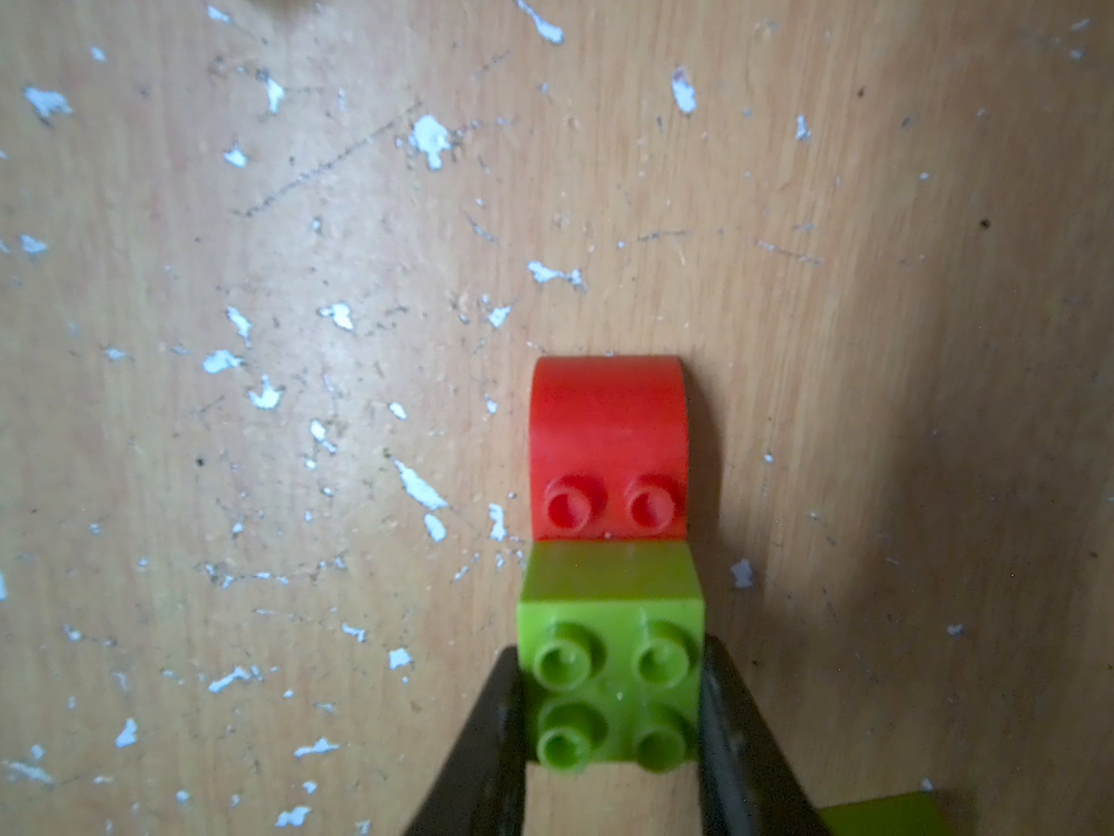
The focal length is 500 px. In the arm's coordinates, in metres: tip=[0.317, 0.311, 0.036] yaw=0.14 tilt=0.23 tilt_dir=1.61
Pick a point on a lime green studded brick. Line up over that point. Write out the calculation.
Lime green studded brick: at (612, 600)
Going straight down, the gripper lands at: (598, 670)
Offset right in the image ≈ 0.002 m
Offset up in the image ≈ 0.021 m
Image right, in the arm's axes = (cos(yaw), sin(yaw)) = (cos(0.14), sin(0.14)) = (0.990, 0.140)
Image up, in the arm's axes = (-sin(yaw), cos(yaw)) = (-0.140, 0.990)
Move = offset right * image right + offset up * image up = 0.002 * (0.990, 0.140) + 0.021 * (-0.140, 0.990) = (-0.001, 0.021) m
New position = tip + move = (0.317, 0.311) + (-0.001, 0.021) = (0.316, 0.332) m
Distance to move = sqrt((-0.001)^2 + 0.021^2) = 0.021 m
Lined up before the move (within 0.02 m)? 0.021 >= 0.02, so no
